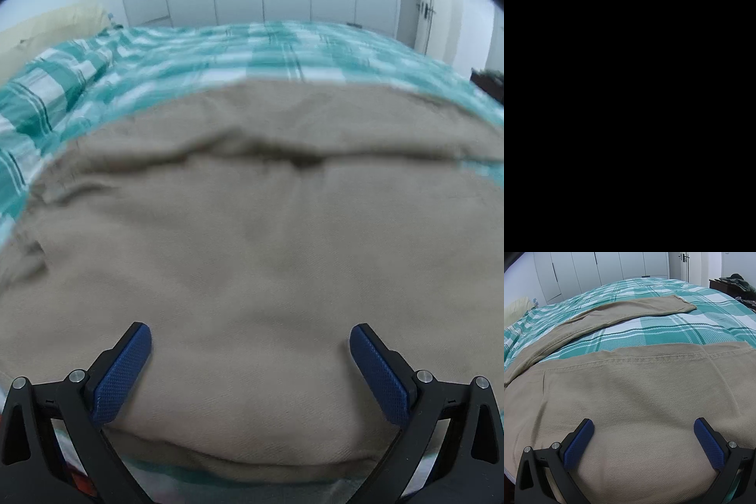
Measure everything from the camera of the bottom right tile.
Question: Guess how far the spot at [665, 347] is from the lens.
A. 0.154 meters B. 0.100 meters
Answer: A

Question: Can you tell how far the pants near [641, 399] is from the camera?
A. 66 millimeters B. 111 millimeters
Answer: B

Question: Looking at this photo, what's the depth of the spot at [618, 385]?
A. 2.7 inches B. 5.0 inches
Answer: B

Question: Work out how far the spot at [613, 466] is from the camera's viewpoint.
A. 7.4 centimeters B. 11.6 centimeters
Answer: A

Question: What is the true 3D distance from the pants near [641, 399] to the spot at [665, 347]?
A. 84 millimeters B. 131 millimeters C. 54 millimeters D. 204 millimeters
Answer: A

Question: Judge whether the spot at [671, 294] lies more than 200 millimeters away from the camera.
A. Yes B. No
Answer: A

